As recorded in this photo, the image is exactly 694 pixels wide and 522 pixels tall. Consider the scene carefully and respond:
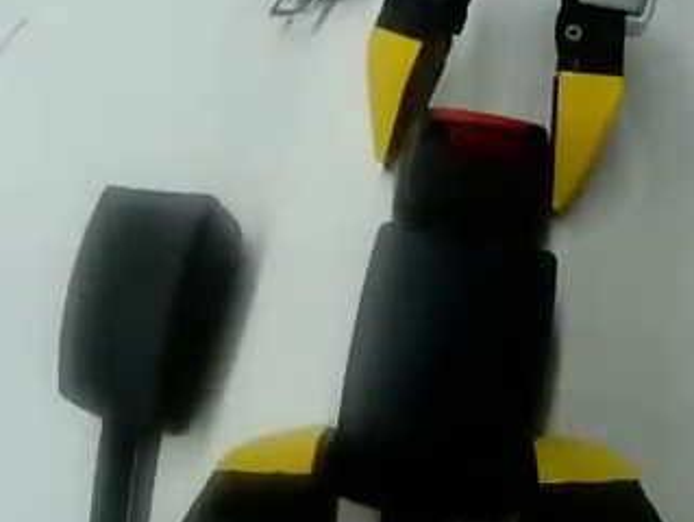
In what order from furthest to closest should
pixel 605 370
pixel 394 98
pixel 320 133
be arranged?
pixel 320 133 → pixel 394 98 → pixel 605 370

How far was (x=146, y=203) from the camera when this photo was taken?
0.14m

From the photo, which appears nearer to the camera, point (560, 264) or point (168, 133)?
point (560, 264)

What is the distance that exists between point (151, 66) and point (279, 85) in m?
0.09

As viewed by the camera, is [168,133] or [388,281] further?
[168,133]

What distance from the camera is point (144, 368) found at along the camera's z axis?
4.87 inches

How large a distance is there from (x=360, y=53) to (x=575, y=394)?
172 mm

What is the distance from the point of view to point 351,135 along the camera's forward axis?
7.05 inches

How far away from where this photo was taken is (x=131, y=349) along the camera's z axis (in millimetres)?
125

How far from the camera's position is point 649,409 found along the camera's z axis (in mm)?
118

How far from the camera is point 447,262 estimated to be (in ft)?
0.41

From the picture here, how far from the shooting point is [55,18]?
27.8cm

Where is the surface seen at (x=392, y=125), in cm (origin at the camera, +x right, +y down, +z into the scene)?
(1.6, -4.9, 16.0)

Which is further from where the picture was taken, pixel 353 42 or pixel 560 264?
pixel 353 42

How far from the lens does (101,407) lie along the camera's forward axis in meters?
0.12

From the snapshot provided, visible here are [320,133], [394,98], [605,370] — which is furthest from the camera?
[320,133]

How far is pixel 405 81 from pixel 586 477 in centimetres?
13.5

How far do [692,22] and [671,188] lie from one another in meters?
0.15

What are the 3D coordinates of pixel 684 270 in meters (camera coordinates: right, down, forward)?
(0.121, 0.006, 0.135)

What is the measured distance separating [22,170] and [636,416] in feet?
0.96

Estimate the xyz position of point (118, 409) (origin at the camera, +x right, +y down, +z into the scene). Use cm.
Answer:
(-7.0, 4.5, 12.2)

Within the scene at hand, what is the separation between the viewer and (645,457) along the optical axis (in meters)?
0.11

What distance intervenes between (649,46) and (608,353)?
6.91 inches
